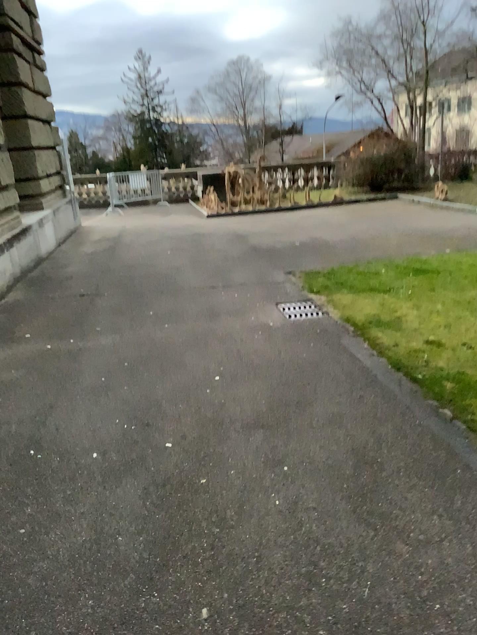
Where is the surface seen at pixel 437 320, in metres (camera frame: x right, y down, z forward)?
(1.60, 0.08, 4.24)

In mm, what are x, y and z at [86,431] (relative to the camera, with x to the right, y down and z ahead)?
(-837, 675, 2939)

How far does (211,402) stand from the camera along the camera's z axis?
10.6ft

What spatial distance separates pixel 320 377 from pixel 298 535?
59.6 inches

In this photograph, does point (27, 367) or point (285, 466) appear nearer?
point (285, 466)

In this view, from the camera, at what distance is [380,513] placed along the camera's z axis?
2.18m

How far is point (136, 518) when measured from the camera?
2227 mm

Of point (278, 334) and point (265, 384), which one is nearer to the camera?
point (265, 384)

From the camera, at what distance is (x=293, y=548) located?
79.6 inches

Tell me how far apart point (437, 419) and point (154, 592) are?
1.76 m

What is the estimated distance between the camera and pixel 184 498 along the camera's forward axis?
234cm

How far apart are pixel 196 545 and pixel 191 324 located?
268 centimetres

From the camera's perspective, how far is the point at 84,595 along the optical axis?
1.86 metres

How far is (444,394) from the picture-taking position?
3090 mm

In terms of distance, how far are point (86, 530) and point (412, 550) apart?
1285 mm

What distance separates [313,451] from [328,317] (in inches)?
83.1

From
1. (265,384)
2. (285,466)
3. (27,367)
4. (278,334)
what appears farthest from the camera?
(278,334)

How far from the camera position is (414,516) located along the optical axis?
7.09 feet

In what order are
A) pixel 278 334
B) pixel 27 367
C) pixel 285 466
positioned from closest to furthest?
pixel 285 466 < pixel 27 367 < pixel 278 334

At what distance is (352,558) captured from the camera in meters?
1.96

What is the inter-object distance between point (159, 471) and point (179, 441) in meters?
0.28

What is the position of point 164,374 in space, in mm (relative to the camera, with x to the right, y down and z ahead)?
(-507, 443, 3648)
